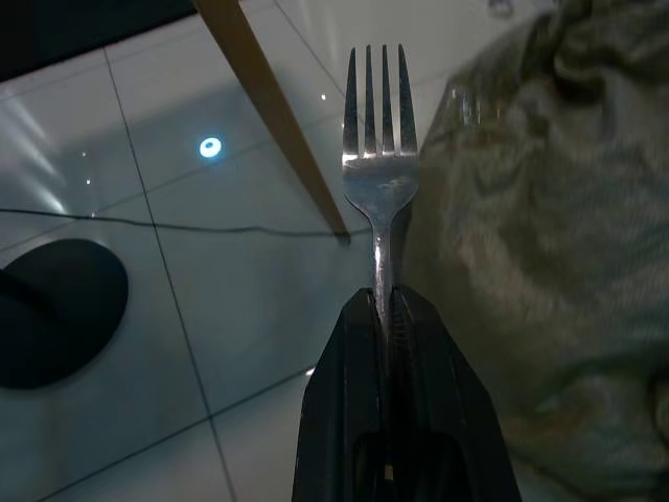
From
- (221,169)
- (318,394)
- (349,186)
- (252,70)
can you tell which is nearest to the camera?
(318,394)

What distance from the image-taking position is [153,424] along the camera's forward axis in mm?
806

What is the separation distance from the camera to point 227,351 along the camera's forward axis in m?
0.84

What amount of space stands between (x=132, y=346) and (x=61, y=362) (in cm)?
14.1

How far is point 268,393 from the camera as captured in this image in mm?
792

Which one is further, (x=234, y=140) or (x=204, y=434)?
(x=234, y=140)

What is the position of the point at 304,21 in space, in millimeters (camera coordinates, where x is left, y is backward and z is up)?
(89, -1291, 681)

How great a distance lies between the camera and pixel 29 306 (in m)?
0.90

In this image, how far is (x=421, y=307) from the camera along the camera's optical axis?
0.10 metres

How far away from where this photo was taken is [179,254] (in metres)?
0.95

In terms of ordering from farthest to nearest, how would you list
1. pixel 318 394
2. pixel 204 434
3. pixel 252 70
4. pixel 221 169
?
pixel 221 169
pixel 204 434
pixel 252 70
pixel 318 394

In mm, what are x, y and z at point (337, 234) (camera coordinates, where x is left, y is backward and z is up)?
(-6, -918, 26)

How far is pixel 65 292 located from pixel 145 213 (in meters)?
0.24

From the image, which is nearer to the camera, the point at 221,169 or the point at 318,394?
the point at 318,394

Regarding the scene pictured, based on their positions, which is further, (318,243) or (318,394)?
(318,243)

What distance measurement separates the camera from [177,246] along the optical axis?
0.96 m

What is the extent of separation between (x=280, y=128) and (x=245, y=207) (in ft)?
1.37

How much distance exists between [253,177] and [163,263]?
283mm

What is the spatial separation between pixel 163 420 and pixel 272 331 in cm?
25.9

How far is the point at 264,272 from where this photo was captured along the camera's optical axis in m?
0.90

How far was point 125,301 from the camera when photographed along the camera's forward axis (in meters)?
0.91

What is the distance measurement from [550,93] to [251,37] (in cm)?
34.5

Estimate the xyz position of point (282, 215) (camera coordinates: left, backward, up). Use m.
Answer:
(0.115, -0.959, 0.069)
